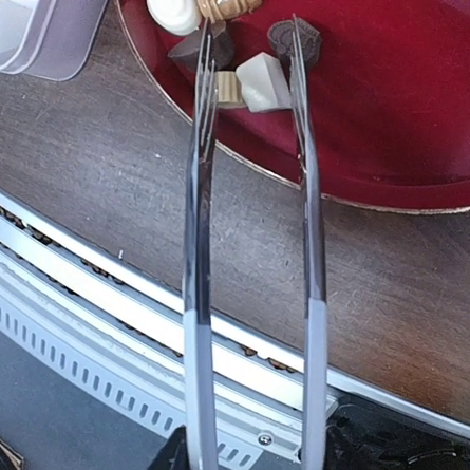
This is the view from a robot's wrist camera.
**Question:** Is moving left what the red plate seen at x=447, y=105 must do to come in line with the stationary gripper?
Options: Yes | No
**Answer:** Yes

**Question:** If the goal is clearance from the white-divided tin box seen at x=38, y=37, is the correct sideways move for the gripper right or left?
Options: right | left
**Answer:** right

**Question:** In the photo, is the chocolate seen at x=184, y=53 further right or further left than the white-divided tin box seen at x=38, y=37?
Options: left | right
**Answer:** right

